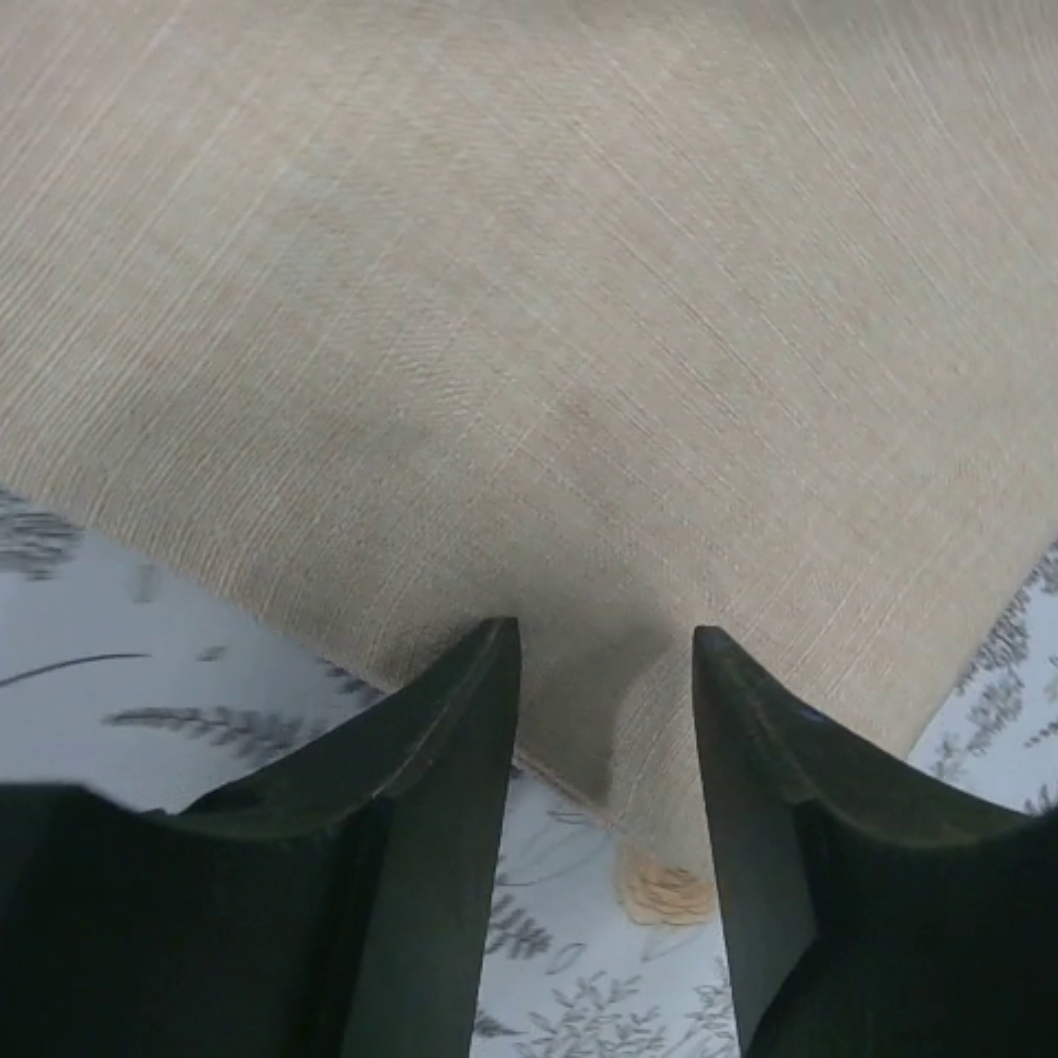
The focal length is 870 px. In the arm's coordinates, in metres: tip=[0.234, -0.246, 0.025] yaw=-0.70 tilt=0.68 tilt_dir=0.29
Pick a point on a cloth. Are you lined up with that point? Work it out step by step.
Cloth: pixel (618, 325)
Spot straight below the gripper: (581, 622)
Error right in the image ≈ 0.005 m
Error up in the image ≈ 0.053 m
Image right, in the arm's axes = (cos(yaw), sin(yaw)) = (cos(-0.70), sin(-0.70)) = (0.765, -0.644)
Image up, in the arm's axes = (-sin(yaw), cos(yaw)) = (0.644, 0.765)
Move = error right × image right + error up × image up = 0.005 × (0.765, -0.644) + 0.053 × (0.644, 0.765) = (0.038, 0.037) m
New position = tip + move = (0.234, -0.246) + (0.038, 0.037) = (0.272, -0.209) m
Distance to move = √(0.038² + 0.037²) = 0.053 m
Lined up (within 0.02 m)? 0.053 ≥ 0.02, so no
